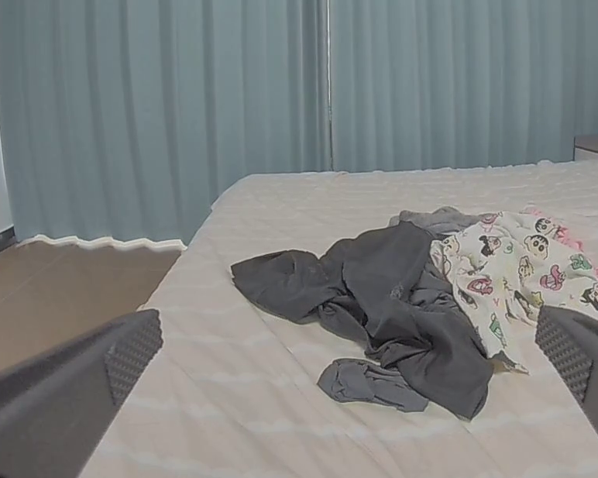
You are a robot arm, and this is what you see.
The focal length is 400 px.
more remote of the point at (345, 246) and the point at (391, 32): point at (391, 32)
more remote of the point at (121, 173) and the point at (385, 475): point at (121, 173)
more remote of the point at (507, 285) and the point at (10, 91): point at (10, 91)
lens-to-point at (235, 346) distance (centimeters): 57.4
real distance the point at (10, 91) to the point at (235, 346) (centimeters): 192.8
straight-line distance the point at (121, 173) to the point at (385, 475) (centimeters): 179.5
